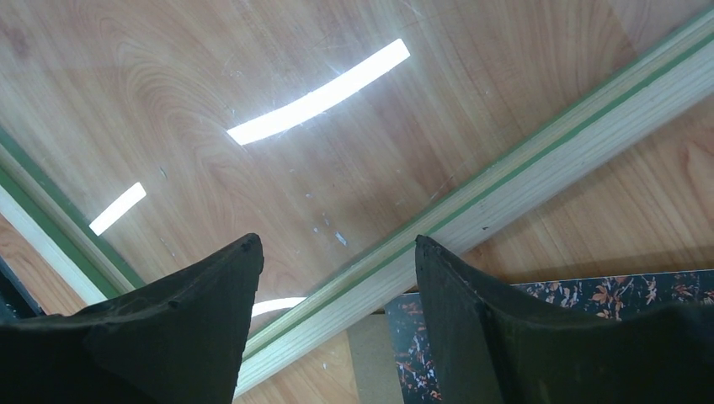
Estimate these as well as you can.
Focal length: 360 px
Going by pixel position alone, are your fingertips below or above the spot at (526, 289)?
Above
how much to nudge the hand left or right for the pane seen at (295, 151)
Left: 0.9 inches
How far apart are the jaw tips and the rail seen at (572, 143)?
3.8 inches
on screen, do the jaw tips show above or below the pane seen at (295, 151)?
Below
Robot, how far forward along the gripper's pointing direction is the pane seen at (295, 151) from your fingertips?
1.9 inches
